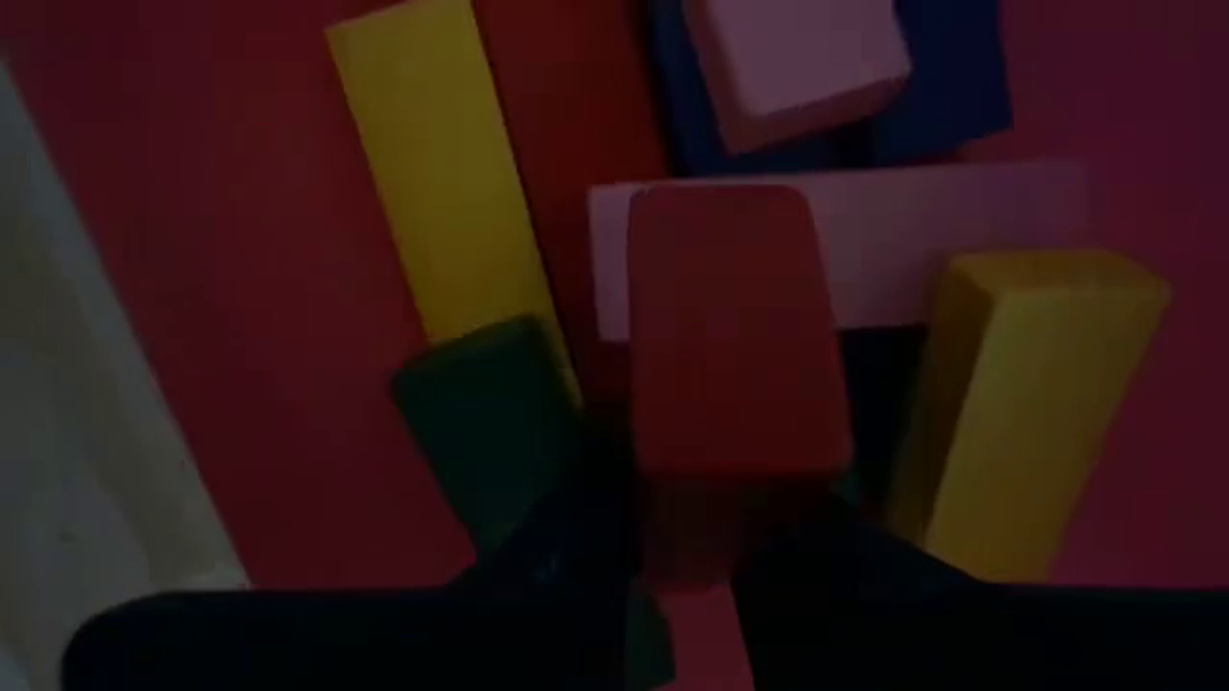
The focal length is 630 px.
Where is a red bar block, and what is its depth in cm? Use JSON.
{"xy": [740, 415], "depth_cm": 6.1}
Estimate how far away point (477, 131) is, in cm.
10.4
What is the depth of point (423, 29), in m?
0.100
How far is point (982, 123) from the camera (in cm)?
9.9
